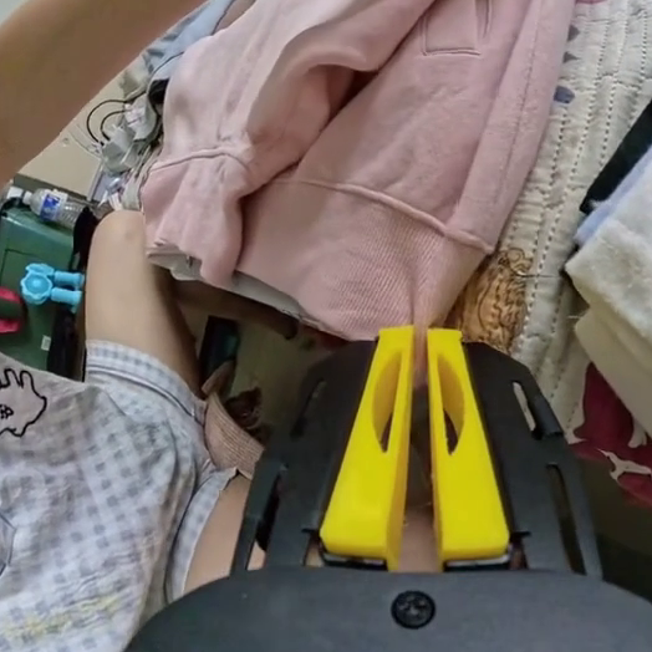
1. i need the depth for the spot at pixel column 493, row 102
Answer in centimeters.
~22.3 cm.
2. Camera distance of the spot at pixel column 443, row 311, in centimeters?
~25.7 cm.
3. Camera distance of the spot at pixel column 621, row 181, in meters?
~0.154 m.
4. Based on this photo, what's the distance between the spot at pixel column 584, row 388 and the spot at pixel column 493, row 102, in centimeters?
~23.5 cm.
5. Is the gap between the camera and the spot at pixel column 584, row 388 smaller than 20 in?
Yes.
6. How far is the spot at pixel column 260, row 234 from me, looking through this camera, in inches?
~15.6 in.
